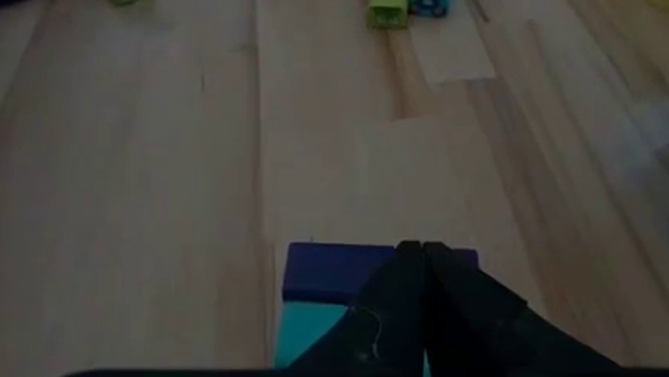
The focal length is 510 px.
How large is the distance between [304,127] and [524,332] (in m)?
0.211

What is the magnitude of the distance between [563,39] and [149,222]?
0.257m

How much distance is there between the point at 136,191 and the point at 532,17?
10.07 inches

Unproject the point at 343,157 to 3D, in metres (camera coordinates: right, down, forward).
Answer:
(0.005, -0.016, 0.253)

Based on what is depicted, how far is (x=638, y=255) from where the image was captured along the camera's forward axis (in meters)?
0.210

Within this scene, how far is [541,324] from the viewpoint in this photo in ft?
0.221

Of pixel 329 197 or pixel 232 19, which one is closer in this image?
pixel 329 197

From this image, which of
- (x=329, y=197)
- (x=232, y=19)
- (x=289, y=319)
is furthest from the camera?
(x=232, y=19)

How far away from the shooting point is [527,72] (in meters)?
0.285

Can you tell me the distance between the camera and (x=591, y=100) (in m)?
0.268

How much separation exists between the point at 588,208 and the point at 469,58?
0.379 ft

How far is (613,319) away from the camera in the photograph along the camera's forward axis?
0.195 meters

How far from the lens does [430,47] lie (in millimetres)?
301

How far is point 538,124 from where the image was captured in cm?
26.0

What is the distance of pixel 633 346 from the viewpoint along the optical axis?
7.40 inches

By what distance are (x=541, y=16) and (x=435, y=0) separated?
0.071 m

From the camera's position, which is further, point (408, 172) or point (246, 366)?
point (408, 172)

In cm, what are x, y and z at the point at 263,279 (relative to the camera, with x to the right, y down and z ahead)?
(-2.9, 3.8, 21.5)

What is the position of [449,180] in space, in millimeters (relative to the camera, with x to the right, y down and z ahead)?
(55, -4, 241)

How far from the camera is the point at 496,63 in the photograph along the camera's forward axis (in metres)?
0.291

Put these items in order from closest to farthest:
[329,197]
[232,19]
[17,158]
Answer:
[329,197] → [17,158] → [232,19]

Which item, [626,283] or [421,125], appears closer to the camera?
[626,283]

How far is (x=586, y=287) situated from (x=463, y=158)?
0.082 metres
